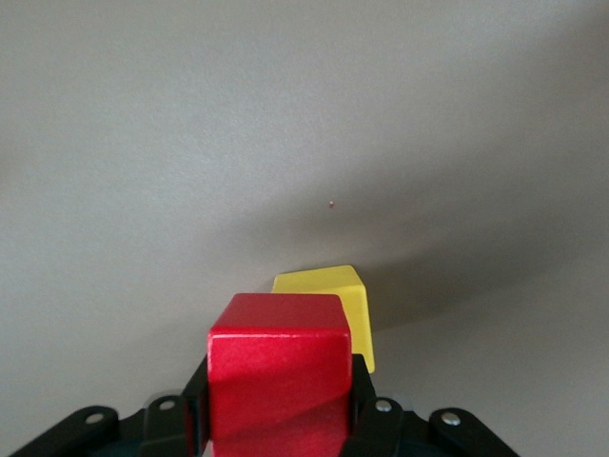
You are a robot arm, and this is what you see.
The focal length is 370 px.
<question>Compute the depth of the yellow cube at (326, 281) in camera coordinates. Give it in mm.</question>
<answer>~207 mm</answer>
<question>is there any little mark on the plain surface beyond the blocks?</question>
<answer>a tiny reddish-brown speck</answer>
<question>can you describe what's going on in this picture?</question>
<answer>a red block sits between the black fingers of a gripper at the bottom of the view, with a yellow block partly hidden behind it. the rest of the scene is a plain grey surface with a soft shadow stretching off to the right.</answer>
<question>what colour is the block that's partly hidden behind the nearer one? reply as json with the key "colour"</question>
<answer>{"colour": "yellow"}</answer>
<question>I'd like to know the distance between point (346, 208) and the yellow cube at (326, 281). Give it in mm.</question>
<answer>~51 mm</answer>
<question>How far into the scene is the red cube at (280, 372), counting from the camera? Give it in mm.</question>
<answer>~131 mm</answer>
